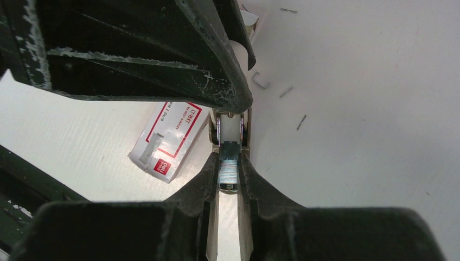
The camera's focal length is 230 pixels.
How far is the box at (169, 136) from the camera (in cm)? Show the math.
Real span ≈ 3.7 cm
Edges: (148, 123), (190, 148)
Apparent span = sqrt((190 - 148)^2 + (148 - 123)^2) = 49 px
Depth = focal length * real span / apparent span = 230 * 3.7 / 49 = 17.4 cm
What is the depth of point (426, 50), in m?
0.155
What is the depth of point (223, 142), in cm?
14.5
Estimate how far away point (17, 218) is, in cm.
21.4
